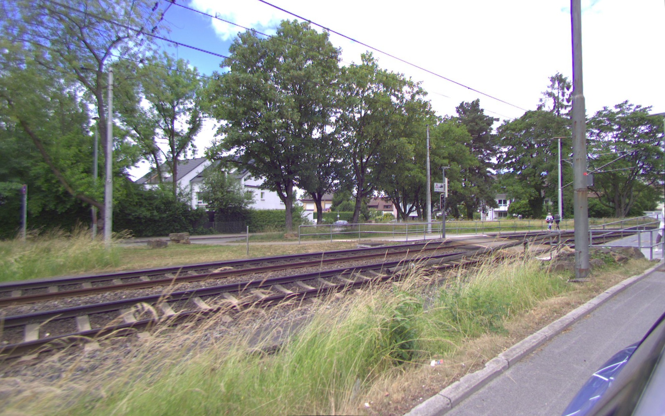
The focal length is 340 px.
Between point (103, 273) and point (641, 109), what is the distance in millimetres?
56261

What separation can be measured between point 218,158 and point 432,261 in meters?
14.8

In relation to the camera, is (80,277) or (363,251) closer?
(80,277)

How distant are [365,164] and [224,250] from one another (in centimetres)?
1852

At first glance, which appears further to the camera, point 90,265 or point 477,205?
point 477,205

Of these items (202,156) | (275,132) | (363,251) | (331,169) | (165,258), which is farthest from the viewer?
(331,169)

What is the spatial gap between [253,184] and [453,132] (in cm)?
2648

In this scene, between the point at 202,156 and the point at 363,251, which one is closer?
the point at 363,251

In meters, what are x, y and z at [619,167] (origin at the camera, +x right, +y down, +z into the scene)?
(34.94, -4.20, 41.26)

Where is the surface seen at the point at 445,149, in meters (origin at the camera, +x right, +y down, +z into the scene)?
(11.71, -5.21, 34.20)

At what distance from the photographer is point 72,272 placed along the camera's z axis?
34.8ft

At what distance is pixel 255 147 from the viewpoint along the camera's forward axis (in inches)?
786

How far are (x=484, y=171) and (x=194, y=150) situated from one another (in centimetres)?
3842

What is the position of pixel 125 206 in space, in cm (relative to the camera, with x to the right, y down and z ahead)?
(-1630, 20, 2772)

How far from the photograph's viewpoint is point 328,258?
38.7 ft

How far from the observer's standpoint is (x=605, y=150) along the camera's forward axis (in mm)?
42246

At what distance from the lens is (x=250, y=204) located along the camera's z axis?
46.1m

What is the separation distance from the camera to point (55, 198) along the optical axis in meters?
23.4

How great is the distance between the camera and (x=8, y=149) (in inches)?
853

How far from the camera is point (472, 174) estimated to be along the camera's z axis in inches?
1616

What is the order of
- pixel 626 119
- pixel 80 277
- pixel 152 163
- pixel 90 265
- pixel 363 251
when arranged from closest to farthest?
pixel 80 277 < pixel 90 265 < pixel 363 251 < pixel 152 163 < pixel 626 119

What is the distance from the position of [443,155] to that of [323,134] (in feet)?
55.4

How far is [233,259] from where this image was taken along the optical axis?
13107 mm
